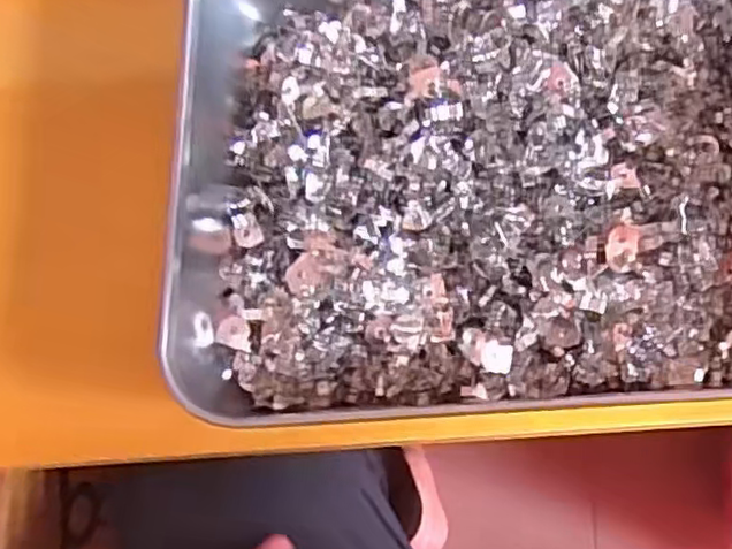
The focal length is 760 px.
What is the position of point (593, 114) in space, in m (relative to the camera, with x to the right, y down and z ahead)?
(0.090, -0.064, 0.294)

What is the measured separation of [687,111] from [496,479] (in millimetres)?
533

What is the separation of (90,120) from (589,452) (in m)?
0.53

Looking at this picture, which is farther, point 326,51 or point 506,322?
point 326,51

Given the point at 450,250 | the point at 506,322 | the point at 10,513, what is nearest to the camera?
the point at 506,322

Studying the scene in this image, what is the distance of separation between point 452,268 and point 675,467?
0.51m

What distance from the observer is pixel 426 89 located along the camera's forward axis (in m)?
0.31

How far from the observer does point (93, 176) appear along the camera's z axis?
411mm

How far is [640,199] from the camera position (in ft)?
0.93

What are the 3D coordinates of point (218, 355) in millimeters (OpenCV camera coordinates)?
(-51, 31, 303)

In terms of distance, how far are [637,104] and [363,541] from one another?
243mm

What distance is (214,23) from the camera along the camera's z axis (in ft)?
1.10

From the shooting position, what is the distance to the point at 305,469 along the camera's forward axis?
0.38 meters

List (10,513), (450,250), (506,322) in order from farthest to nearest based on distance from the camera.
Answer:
(10,513) > (450,250) > (506,322)

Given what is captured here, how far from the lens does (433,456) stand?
75.4cm

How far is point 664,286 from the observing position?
0.27 metres

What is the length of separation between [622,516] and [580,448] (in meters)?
0.08

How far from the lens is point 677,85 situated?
0.30 m

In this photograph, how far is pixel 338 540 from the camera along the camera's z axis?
371mm

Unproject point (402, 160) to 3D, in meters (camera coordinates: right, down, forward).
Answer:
(0.017, -0.044, 0.308)

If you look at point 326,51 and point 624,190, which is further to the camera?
point 326,51

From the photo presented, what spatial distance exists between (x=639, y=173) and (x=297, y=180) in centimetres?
13.4
